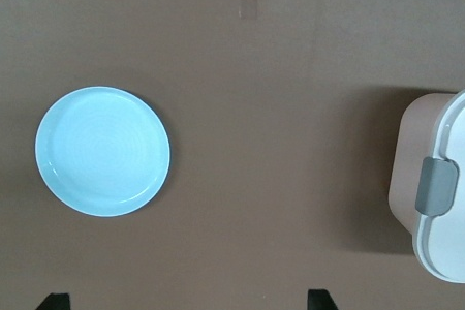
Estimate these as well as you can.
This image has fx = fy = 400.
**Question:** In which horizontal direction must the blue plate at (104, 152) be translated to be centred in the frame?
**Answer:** right

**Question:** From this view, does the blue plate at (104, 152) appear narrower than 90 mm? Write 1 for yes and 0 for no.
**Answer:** 0

